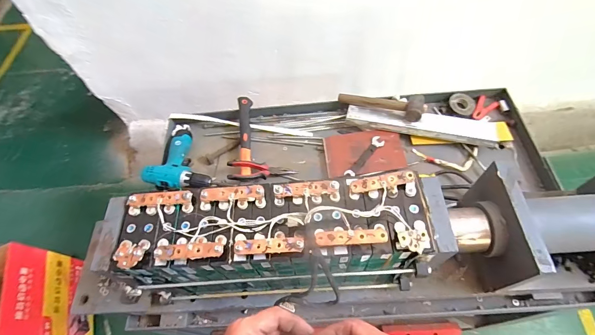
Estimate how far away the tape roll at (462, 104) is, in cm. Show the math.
Opposite edges: (448, 104), (475, 104)
Actual span parallel to the image plane ≈ 8.2 cm
Span in pixels = 475 - 448 = 27 px
Focal length ≈ 320 px
Depth = focal length × actual span / span in pixels = 320 × 8.2 / 27 = 97.2 cm
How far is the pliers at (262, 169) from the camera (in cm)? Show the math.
Opposite edges: (227, 163), (297, 172)
Actual span parallel to the image plane ≈ 19.6 cm
Span in pixels = √((297 - 227)² + (172 - 163)²) = 71 px
Depth = focal length × actual span / span in pixels = 320 × 19.6 / 71 = 88.3 cm
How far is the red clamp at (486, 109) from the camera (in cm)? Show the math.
Opposite edges: (485, 95), (474, 119)
Actual span parallel to the image plane ≈ 7.8 cm
Span in pixels = √((485 - 474)² + (119 - 95)²) = 26 px
Depth = focal length × actual span / span in pixels = 320 × 7.8 / 26 = 96.0 cm
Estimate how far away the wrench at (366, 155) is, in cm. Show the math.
Opposite edges: (380, 137), (345, 175)
Actual span parallel to the image plane ≈ 14.4 cm
Span in pixels = √((380 - 345)² + (175 - 137)²) = 52 px
Depth = focal length × actual span / span in pixels = 320 × 14.4 / 52 = 88.6 cm
